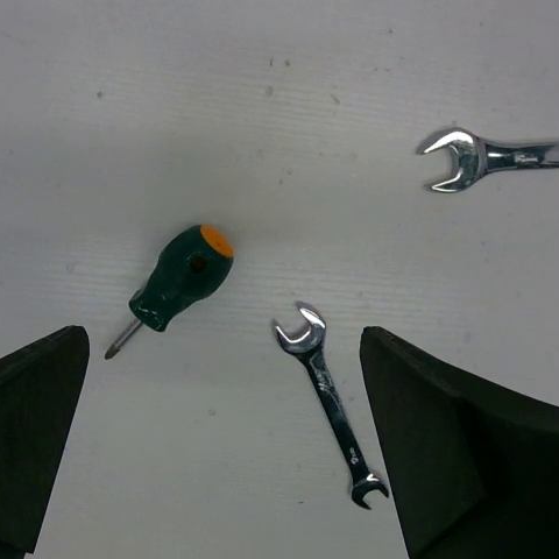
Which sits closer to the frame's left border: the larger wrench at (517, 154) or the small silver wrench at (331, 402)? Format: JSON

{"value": "the small silver wrench"}

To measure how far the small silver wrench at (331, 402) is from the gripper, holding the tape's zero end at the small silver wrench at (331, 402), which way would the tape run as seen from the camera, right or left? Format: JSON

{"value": "left"}

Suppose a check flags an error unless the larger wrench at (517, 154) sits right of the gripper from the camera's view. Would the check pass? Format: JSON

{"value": "yes"}

